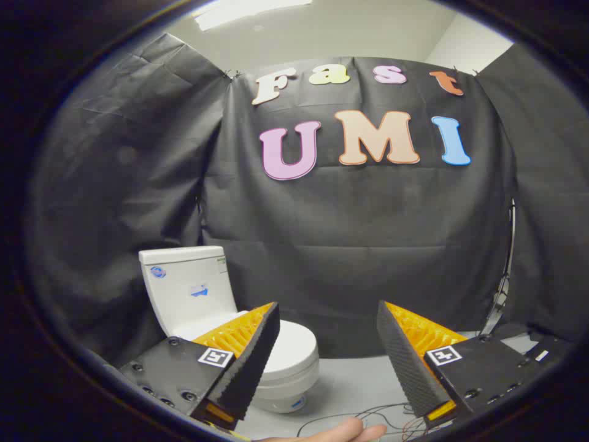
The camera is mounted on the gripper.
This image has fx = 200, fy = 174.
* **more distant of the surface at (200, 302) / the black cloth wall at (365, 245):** The black cloth wall at (365, 245).
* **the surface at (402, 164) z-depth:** 26.9 in.
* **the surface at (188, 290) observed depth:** 22.7 in.
